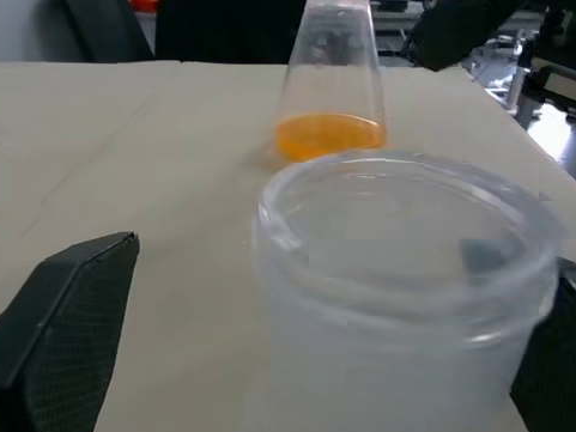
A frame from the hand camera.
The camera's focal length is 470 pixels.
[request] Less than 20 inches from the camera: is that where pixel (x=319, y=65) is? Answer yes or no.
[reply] Yes
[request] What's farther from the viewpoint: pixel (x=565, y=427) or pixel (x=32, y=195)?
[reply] Pixel (x=32, y=195), I'd say.
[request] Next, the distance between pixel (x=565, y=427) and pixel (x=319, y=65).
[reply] Roughly 11.2 inches.
